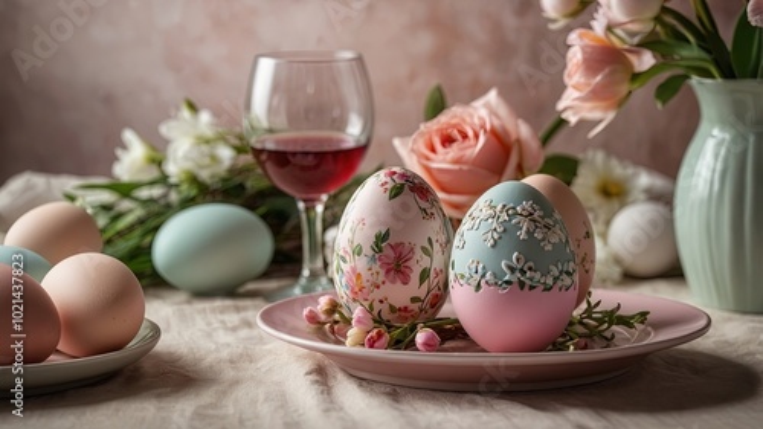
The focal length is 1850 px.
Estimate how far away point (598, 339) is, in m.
0.854
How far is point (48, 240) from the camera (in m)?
0.944
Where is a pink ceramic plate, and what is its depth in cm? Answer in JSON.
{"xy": [498, 364], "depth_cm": 78.7}
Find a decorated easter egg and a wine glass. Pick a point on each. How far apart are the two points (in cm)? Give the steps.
Decorated easter egg: pixel (513, 270), depth ≈ 79.7 cm
Wine glass: pixel (309, 136), depth ≈ 104.8 cm
Offset in the image plane ≈ 12.0 cm
Depth offset = 104.8 - 79.7 = 25.1 cm
Distance = √(offset in the image plane² + depth offset²) = √(12.0² + 25.1²) = 27.8 cm
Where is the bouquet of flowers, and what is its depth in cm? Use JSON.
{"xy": [186, 185], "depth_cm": 115.8}
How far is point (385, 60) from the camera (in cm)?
142.0
